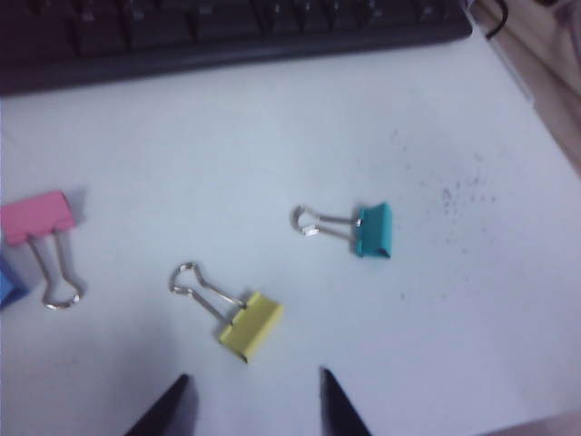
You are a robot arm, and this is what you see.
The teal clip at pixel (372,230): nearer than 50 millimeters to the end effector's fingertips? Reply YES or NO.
NO
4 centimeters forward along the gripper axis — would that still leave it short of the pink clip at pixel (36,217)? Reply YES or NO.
YES
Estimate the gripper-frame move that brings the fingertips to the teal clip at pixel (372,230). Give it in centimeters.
right: 4.5 centimeters; down: 2.3 centimeters; forward: 11.0 centimeters
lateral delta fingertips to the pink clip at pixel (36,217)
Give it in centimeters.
left: 10.0 centimeters
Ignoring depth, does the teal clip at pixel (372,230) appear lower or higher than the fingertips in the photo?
higher
